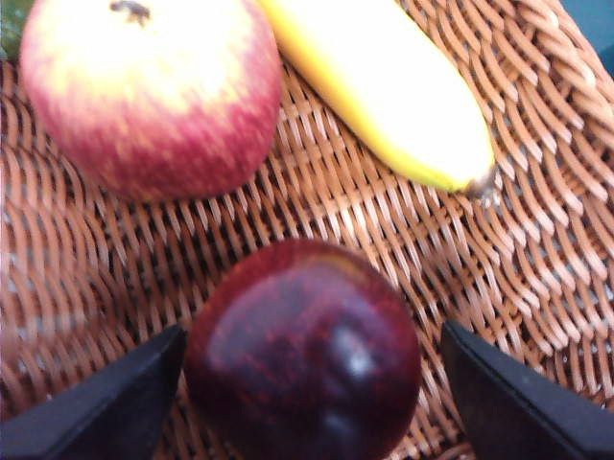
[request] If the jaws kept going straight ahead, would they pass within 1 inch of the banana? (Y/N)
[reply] N
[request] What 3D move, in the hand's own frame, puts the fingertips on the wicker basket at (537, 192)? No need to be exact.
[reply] 3 inches to the right, 1 inch up and 1 inch forward
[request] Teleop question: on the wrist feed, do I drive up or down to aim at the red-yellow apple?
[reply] up
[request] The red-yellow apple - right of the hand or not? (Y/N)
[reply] N
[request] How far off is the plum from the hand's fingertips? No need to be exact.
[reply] 1 inch
